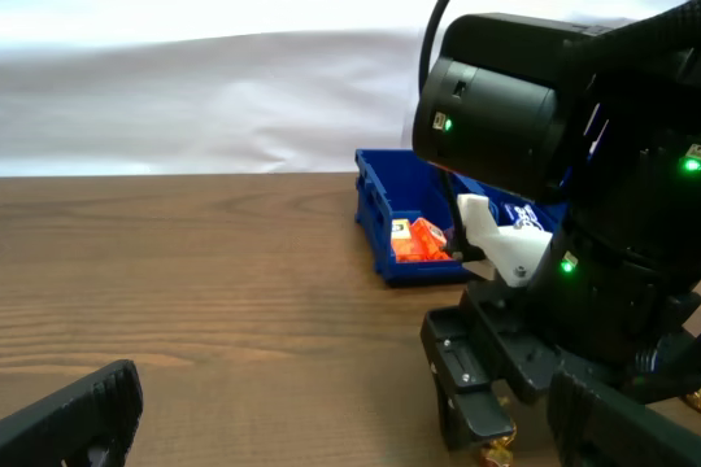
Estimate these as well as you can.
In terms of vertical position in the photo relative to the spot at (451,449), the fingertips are further up.
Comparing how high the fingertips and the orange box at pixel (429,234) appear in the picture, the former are lower.
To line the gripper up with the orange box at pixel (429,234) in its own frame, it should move 7.4 cm right and 11.3 cm down.
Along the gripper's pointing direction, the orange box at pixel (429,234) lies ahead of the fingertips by 31.0 cm.
